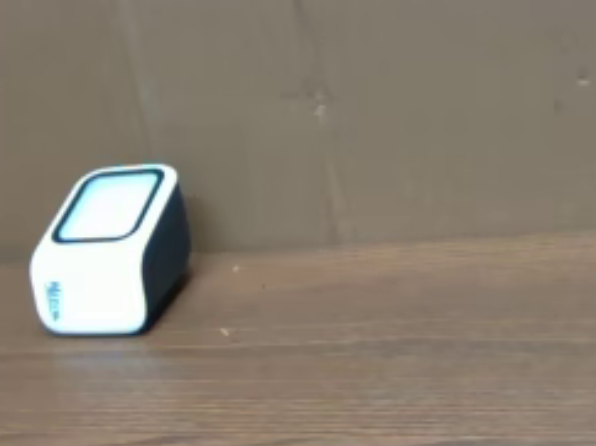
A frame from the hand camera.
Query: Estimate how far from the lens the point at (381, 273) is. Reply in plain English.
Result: The camera depth at the point at (381, 273) is 59.2cm.
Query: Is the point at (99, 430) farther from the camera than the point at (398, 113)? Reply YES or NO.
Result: NO
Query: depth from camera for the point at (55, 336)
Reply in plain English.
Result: From the lens, the point at (55, 336) is about 58.6cm away.
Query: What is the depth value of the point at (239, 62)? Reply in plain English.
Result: The depth of the point at (239, 62) is 62.7cm.
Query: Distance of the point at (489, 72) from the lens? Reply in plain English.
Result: From the viewpoint of this photo, the point at (489, 72) is 57.8cm away.
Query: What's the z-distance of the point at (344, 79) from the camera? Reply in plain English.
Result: The depth of the point at (344, 79) is 61.0cm.
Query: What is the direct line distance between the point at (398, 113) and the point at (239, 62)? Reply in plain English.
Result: The real-world distance between the point at (398, 113) and the point at (239, 62) is approximately 13.0cm.
